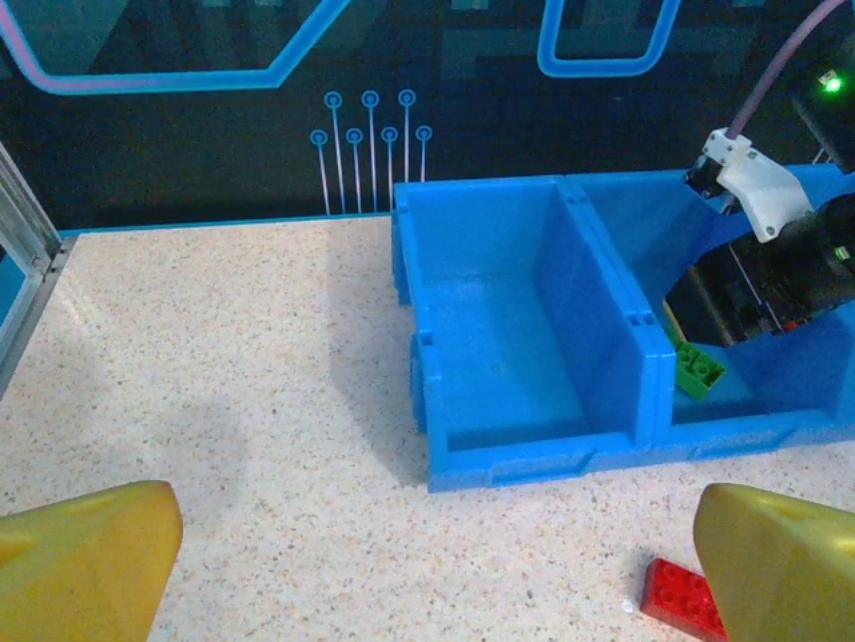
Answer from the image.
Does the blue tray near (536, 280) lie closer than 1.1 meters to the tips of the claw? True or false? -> true
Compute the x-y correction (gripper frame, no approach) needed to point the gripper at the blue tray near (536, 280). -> Move the gripper 98 millimeters to the right and 125 millimeters down.
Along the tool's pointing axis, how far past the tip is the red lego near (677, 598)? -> Around 144 millimeters to go.
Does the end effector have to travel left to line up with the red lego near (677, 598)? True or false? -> false
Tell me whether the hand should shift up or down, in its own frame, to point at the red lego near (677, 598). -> To aim directly at the red lego near (677, 598), the end effector must shift, in its own frame, down.
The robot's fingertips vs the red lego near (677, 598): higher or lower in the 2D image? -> In the 2D image, the robot's fingertips appear higher than the red lego near (677, 598).
